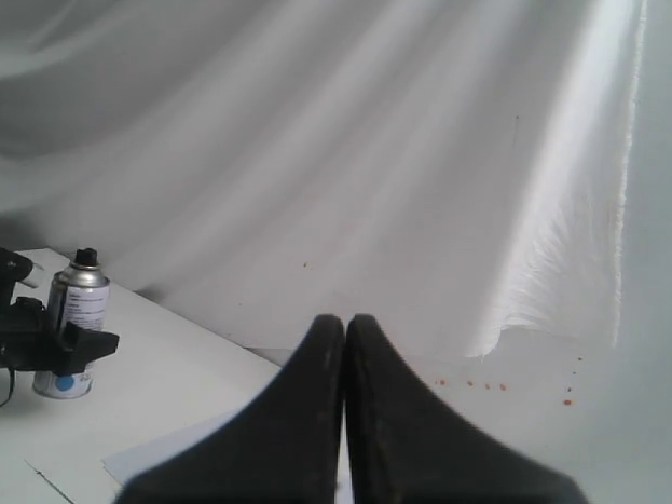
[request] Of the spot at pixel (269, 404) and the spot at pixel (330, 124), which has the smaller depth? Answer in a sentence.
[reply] The spot at pixel (269, 404) and the spot at pixel (330, 124) differ in depth, and the closer of them is the spot at pixel (269, 404).
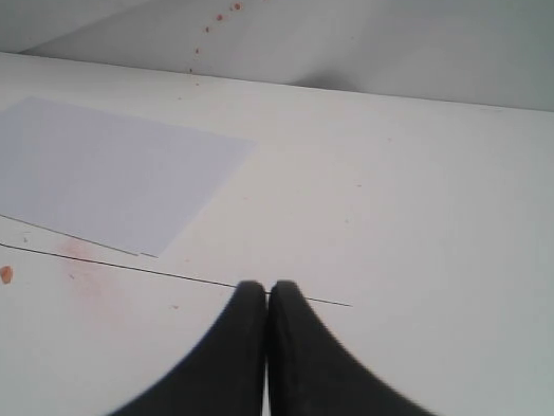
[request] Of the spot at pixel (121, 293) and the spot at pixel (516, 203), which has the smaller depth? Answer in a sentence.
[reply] The spot at pixel (121, 293) and the spot at pixel (516, 203) differ in depth, and the closer of them is the spot at pixel (121, 293).
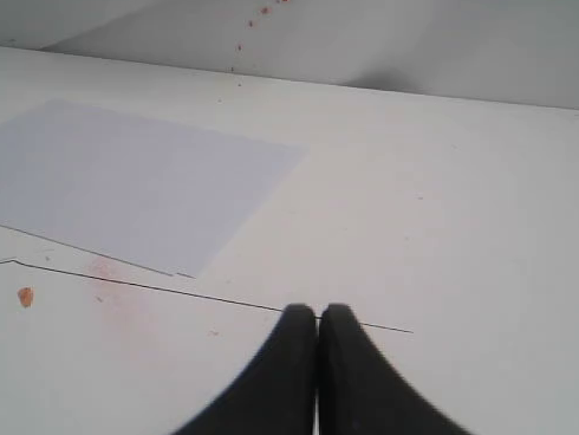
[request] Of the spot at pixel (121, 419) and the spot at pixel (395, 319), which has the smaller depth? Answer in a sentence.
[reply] The spot at pixel (121, 419) and the spot at pixel (395, 319) differ in depth, and the closer of them is the spot at pixel (121, 419).
